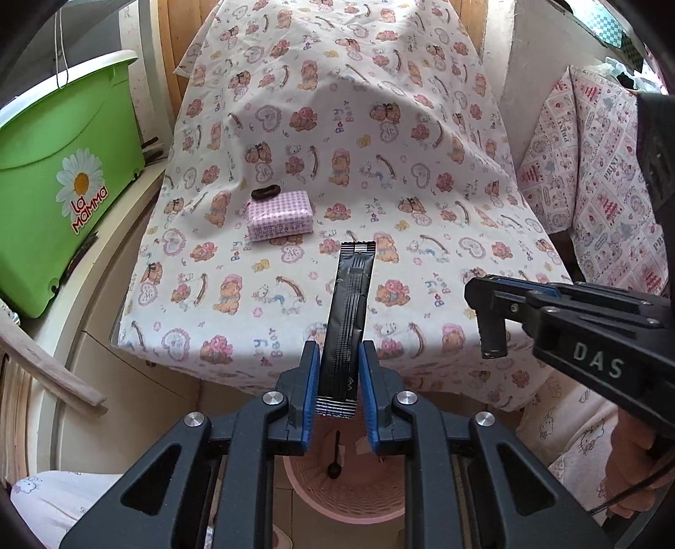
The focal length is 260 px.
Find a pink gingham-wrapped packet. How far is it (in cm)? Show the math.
Position in the image: (280, 214)
Endpoints: (247, 220), (311, 210)
Apparent span = sqrt((311 - 247)^2 + (220 - 210)^2) = 65 px
True span: about 7.1 cm
Distance = focal length * true span / apparent span = 260 * 7.1 / 65 = 28.4 cm
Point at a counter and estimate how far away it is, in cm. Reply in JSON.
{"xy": [379, 139], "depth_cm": 28.7}
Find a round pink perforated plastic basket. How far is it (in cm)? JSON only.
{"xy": [346, 502], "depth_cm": 31.7}
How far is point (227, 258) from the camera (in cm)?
26.8
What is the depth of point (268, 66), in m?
0.250
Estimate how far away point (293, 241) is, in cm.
28.5
